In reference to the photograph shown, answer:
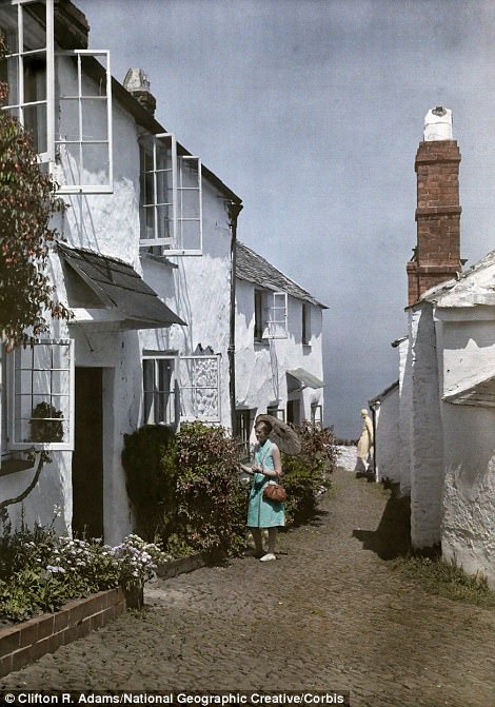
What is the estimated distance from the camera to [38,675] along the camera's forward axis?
5.35 m

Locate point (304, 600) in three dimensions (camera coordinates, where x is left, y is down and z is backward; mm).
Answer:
(-612, 2627, -8148)

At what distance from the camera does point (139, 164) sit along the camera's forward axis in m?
9.92

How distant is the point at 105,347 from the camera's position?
28.9 feet

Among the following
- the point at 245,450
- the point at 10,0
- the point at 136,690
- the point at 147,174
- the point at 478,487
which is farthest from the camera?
the point at 245,450

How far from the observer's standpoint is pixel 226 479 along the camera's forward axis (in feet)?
30.3

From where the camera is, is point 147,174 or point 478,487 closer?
point 478,487

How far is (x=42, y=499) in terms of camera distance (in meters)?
7.30

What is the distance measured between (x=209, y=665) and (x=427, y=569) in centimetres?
402

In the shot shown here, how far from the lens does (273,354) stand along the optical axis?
19.4 meters

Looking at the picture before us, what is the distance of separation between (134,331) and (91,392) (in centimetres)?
100

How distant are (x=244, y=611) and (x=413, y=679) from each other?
2.28 metres

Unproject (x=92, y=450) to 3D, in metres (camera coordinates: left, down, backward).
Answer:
(1.85, 1.15, -9.10)

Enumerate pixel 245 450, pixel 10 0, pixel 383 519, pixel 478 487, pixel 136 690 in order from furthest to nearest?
pixel 245 450 → pixel 383 519 → pixel 478 487 → pixel 10 0 → pixel 136 690

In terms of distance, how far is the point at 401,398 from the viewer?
1706 cm

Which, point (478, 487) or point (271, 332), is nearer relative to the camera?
point (478, 487)

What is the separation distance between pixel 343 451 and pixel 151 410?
51.0ft

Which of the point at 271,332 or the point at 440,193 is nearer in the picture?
the point at 440,193

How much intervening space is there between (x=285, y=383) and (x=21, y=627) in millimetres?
15628

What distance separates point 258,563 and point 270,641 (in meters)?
3.21

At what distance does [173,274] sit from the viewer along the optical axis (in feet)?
36.4

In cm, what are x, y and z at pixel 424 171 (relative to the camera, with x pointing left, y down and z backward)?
(-275, -282, -1185)

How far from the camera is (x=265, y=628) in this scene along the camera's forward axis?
276 inches
